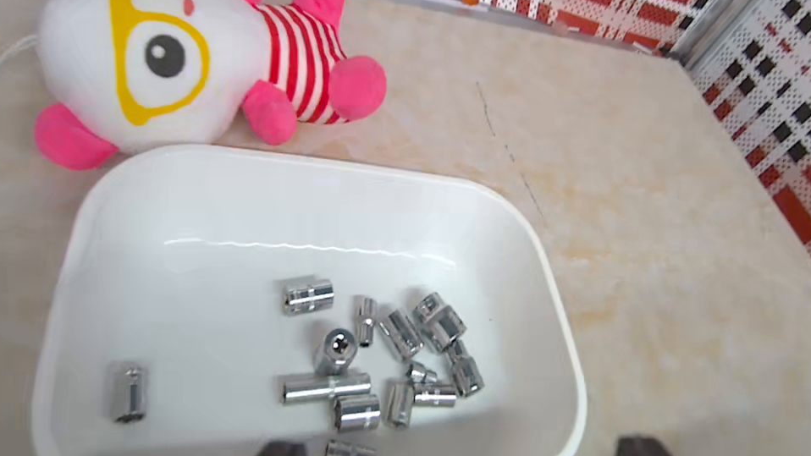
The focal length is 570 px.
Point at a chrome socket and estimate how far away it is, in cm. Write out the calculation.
Location: (299, 387)
Endpoints: (280, 390), (370, 383)
Span in the image = sqrt((370 - 280)^2 + (390 - 383)^2) = 90 px
Actual span: about 4.8 cm
Distance = focal length * actual span / span in the image = 570 * 4.8 / 90 = 30.4 cm
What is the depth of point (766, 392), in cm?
46.3
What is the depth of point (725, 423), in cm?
42.3
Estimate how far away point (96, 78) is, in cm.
30.1
